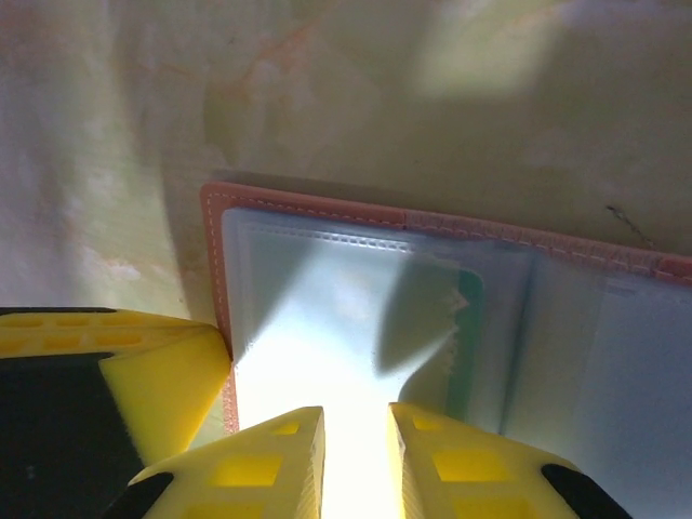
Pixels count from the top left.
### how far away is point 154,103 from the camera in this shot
Looks like 12 cm.

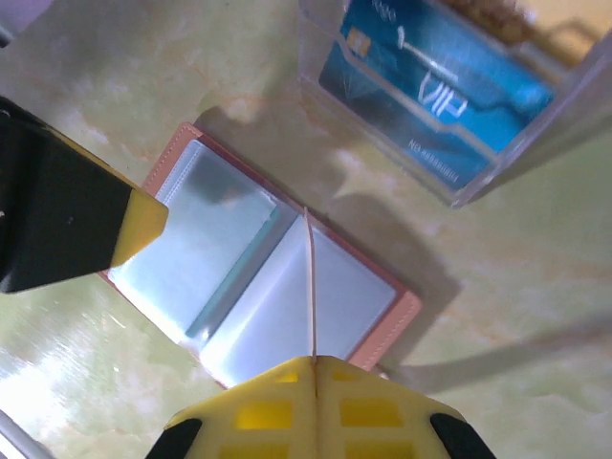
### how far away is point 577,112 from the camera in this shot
Looks like 17 cm.

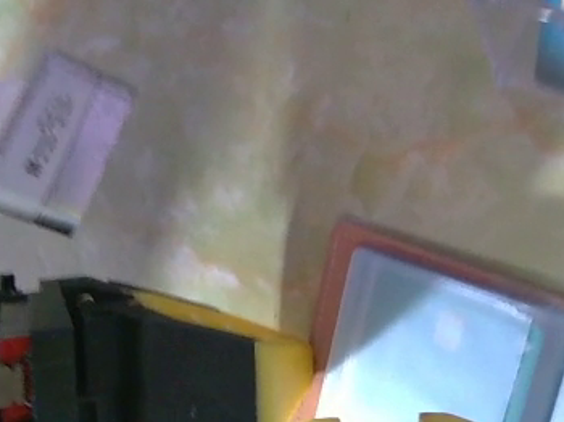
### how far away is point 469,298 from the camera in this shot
Looks like 17 cm.

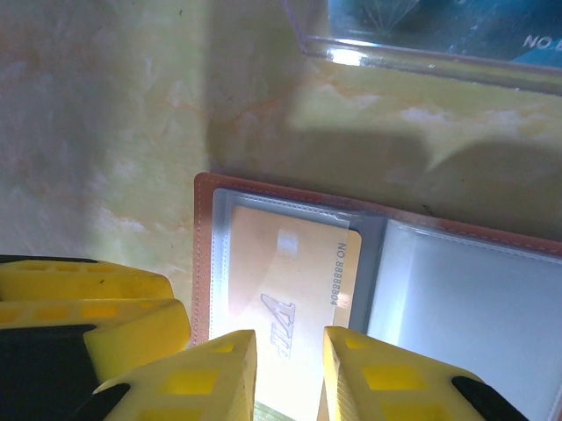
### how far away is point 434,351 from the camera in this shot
Looks like 12 cm.

